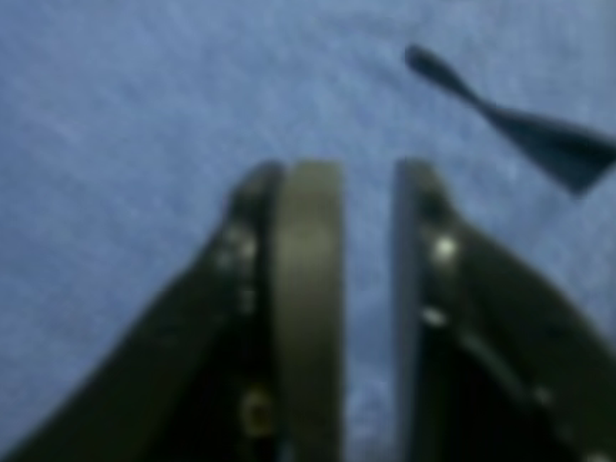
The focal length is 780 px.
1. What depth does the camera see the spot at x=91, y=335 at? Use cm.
19.6 centimetres
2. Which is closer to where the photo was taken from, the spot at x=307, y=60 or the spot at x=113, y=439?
The spot at x=113, y=439
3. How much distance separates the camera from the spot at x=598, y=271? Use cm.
20.5 centimetres
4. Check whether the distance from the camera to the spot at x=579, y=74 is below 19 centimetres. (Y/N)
N
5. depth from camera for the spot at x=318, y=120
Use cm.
24.7 centimetres
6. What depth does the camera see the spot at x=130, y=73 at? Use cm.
25.0 centimetres
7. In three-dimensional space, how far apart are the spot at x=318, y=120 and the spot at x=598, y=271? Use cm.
9.7 centimetres
